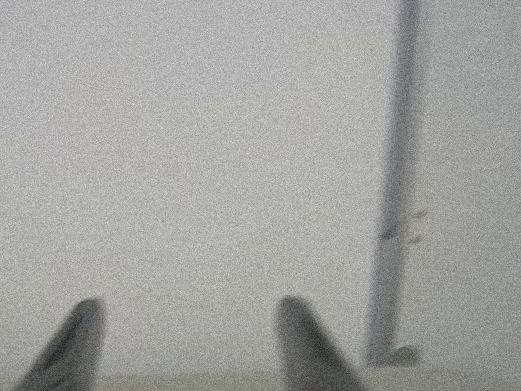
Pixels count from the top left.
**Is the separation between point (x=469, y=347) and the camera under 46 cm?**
no

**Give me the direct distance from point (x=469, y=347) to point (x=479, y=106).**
Approximately 39.8 cm.

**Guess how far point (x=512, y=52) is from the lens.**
The camera is 69.8 cm from point (x=512, y=52).

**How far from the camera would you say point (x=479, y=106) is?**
I'd say 70.2 cm.

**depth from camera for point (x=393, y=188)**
About 68.9 cm.

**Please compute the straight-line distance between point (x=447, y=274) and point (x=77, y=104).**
Estimated: 62.0 cm.

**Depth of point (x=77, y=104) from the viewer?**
Approximately 53.6 cm.

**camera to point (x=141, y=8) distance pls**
Depth: 53.6 cm.

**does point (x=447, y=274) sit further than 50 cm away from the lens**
yes

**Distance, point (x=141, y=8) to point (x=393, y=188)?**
Around 42.8 cm.

